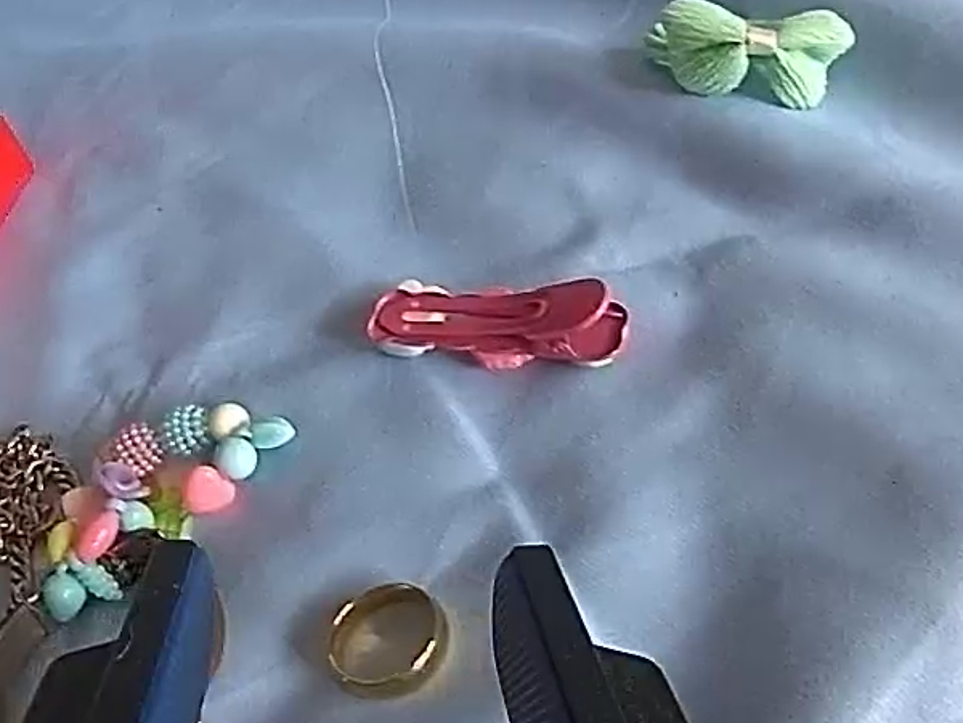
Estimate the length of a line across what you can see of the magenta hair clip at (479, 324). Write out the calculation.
Physical size ≈ 6.0 cm
Opposite edges: (366, 326), (626, 323)
Size in the image = √((626 - 366)² + (326 - 323)²) = 260 px
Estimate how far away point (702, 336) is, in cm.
19.6
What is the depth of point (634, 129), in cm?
23.7
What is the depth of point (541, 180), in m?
0.244
